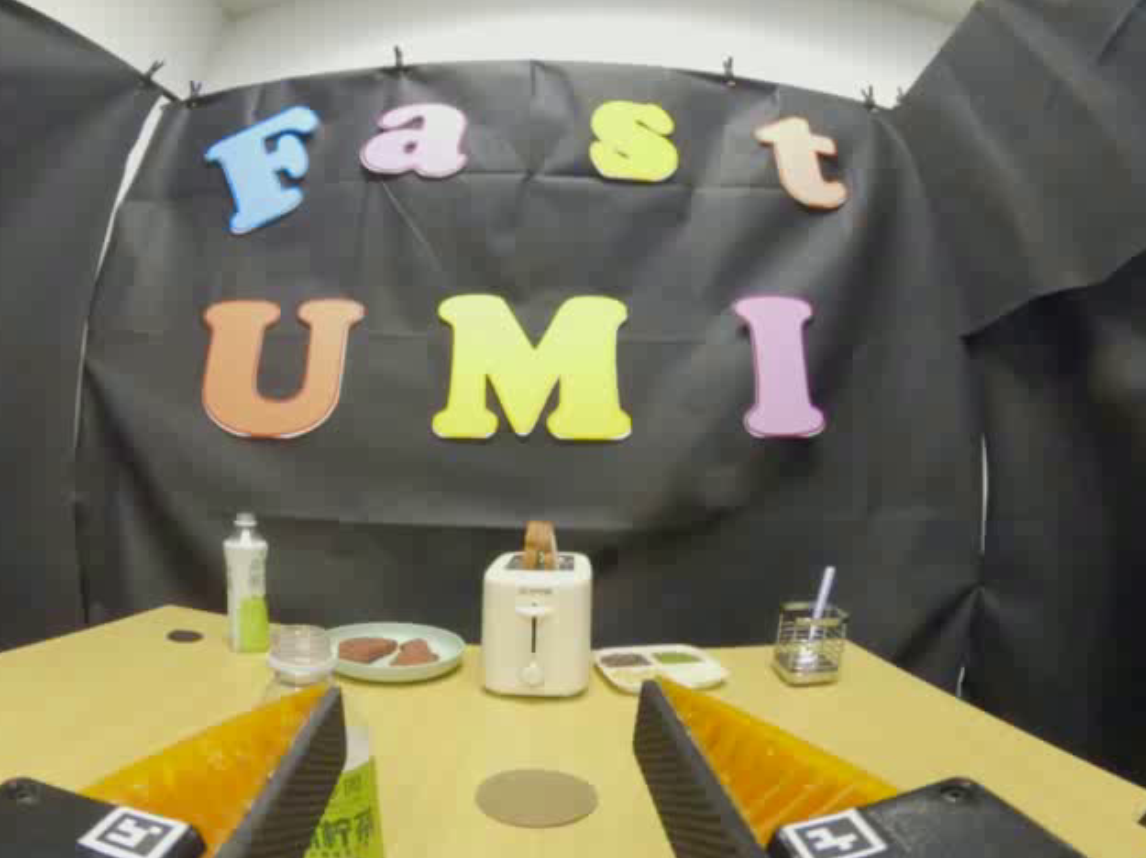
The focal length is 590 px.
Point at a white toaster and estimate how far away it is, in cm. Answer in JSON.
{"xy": [536, 624], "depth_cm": 62.0}
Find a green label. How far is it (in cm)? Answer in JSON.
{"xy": [343, 842], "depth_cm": 19.8}
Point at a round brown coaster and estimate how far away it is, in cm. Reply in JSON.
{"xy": [536, 798], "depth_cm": 37.0}
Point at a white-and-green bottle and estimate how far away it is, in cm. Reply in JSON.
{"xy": [248, 585], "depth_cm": 70.6}
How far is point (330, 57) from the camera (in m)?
1.093
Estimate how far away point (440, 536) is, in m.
0.947
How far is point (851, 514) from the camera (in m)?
0.920
